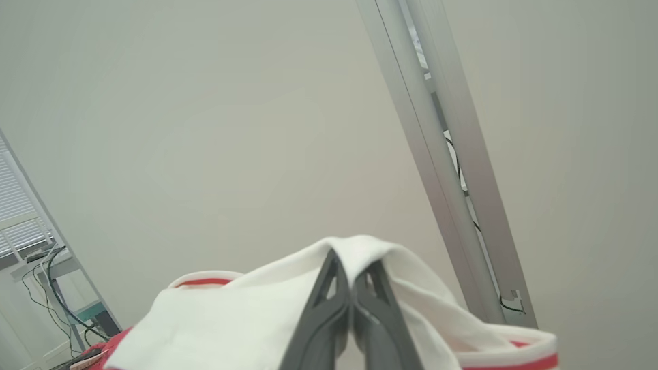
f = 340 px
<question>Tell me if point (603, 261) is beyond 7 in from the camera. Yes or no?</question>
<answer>yes</answer>
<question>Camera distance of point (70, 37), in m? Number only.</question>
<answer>0.622</answer>
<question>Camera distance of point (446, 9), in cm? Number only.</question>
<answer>32.2</answer>
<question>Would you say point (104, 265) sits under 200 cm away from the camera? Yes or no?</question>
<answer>yes</answer>
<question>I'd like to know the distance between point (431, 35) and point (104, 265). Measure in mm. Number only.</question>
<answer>954</answer>
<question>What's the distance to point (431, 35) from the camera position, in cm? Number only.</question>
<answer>33.7</answer>
